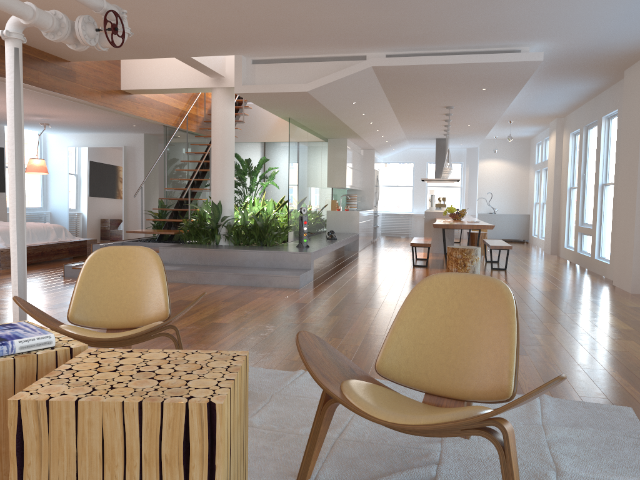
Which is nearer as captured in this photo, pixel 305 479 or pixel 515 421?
pixel 305 479

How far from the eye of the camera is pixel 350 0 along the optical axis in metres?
4.66

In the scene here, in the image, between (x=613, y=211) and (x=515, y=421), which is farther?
(x=613, y=211)

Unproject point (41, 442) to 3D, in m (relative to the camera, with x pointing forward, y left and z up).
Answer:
(1.41, 0.71, -0.52)

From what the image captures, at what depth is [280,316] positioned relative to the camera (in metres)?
4.90

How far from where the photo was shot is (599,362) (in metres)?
3.63

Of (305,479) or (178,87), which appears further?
(178,87)

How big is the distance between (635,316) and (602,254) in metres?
3.48

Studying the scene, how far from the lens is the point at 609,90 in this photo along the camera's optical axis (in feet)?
26.2

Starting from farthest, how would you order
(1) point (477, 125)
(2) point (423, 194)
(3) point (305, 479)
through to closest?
(2) point (423, 194) > (1) point (477, 125) > (3) point (305, 479)

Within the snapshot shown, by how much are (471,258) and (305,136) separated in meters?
3.53

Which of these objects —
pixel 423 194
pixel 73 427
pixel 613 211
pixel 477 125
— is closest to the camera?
pixel 73 427

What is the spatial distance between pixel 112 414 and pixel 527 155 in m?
14.9

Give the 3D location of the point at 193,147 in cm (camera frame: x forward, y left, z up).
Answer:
(1073, 245, 180)

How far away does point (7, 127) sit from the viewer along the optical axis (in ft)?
12.7

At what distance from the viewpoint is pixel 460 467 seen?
2.15 metres

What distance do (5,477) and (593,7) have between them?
17.1ft

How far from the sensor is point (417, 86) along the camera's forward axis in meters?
7.22

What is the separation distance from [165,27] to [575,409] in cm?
487

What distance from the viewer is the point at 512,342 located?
2054mm

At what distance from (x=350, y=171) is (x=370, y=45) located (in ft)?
18.6

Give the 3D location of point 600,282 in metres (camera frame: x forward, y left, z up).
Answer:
(7.31, -3.70, -0.56)

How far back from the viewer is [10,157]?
3.88m
